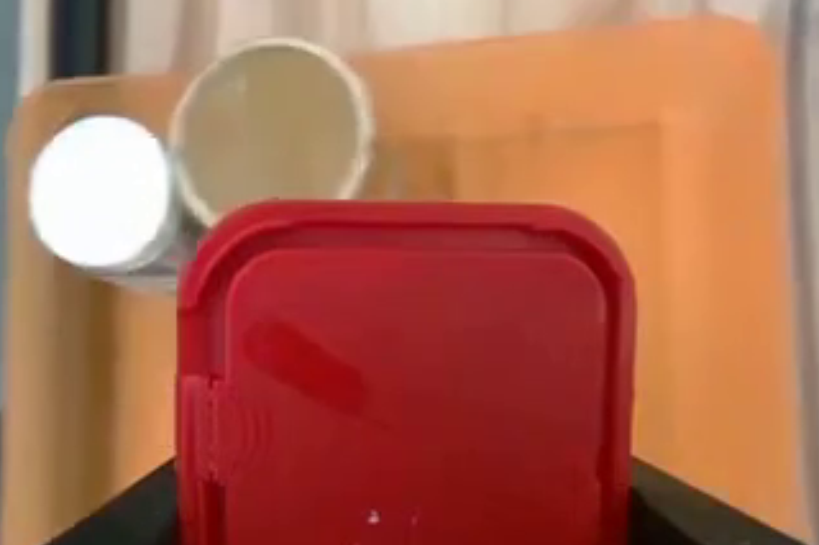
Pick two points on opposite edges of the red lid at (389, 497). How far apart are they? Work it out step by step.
Real size ~ 4.7 cm
Edge pixels: (180, 497), (625, 497)
Size in pixels = 625 - 180 = 445 px
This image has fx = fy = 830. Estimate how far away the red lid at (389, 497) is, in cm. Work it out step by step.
Distance from the camera = focal length * real size / size in pixels = 830 * 4.7 / 445 = 8.8 cm
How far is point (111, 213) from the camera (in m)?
0.241
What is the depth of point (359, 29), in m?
0.344
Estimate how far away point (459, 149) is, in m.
0.328
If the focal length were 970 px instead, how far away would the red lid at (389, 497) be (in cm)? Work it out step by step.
Distance from the camera = focal length * real size / size in pixels = 970 * 4.7 / 445 = 10.2 cm
